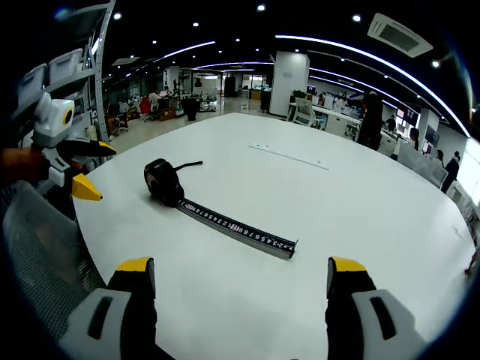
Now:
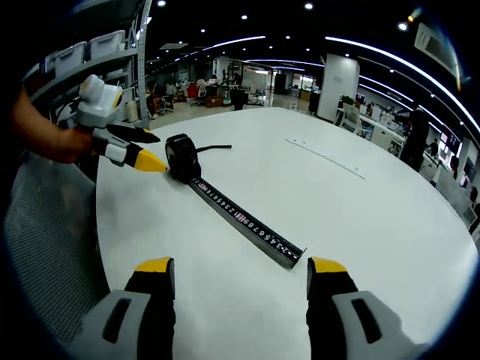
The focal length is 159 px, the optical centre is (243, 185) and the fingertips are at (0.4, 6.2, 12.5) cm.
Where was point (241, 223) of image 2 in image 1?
[237, 233]
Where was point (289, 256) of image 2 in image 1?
[285, 249]
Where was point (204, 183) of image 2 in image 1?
[190, 203]
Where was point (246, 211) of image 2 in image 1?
[238, 221]
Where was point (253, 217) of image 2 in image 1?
[247, 225]
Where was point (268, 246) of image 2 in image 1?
[266, 246]
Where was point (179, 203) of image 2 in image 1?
[170, 226]
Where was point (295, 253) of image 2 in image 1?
[289, 246]
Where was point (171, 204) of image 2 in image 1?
[162, 228]
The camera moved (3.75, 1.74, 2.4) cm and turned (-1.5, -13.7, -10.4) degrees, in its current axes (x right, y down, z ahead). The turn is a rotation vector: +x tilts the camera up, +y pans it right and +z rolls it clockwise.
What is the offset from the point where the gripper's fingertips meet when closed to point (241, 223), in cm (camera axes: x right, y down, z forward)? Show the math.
Match in image 1: (237, 233)
Lens distortion: small
Corrected for the turn = (237, 233) rotated by (1.5, 13.7, 10.4) degrees = (267, 231)
Parallax in x = 267 - 241 = 26 px
Pixels from centre = 267 - 243 = 24 px
Depth = (focal length * move right - pixels from centre * move ahead) / parallax = (159 * 3.75 - 24 * 2.4) / 26 = (596.25 - 57.6) / 26 = 538.65 / 26 = 20.7 cm
Right of the camera: about -0.2 cm
Down from the camera: about 5.2 cm
From the fingertips = (right, down, depth) - fingertips = (-0.2, 5.2, 20.7) - (0.4, 6.2, 12.5) = (-0.6, -1.0, 8.2) cm
Between the fingers? no
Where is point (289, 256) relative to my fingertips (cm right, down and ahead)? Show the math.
Match in image 1: (285, 249)
Lens distortion: small
Corrected for the turn = (285, 249) rotated by (1.5, 13.7, 10.4) degrees = (315, 260)
Parallax in x = 315 - 289 = 26 px
Pixels from centre = 315 - 243 = 72 px
Depth = (focal length * move right - pixels from centre * move ahead) / parallax = (159 * 3.75 - 72 * 2.4) / 26 = (596.25 - 172.8) / 26 = 423.45 / 26 = 16.3 cm
Right of the camera: about 5.3 cm
Down from the camera: about 8.1 cm
From the fingertips = (right, down, depth) - fingertips = (5.3, 8.1, 16.3) - (0.4, 6.2, 12.5) = (4.9, 1.9, 3.8) cm
Between the fingers? no
